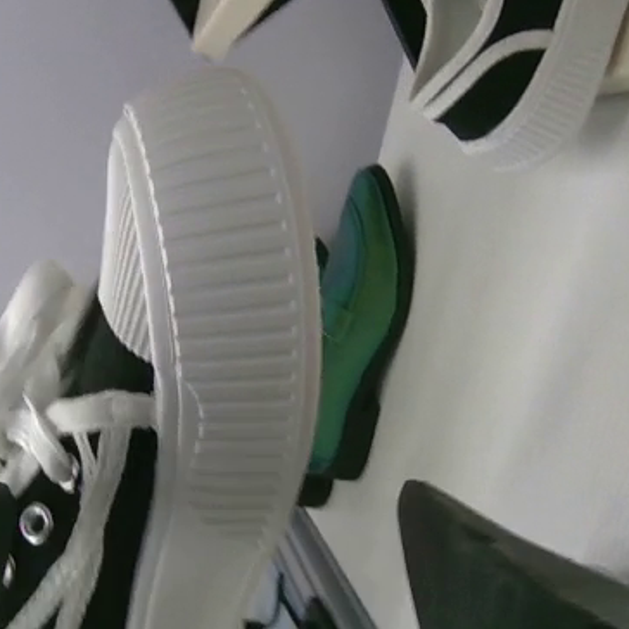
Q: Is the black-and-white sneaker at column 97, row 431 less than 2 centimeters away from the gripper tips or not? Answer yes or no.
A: no
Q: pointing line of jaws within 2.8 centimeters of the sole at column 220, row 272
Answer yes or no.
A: no
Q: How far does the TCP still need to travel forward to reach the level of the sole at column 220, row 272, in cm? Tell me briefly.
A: Around 2.4 centimeters to go.
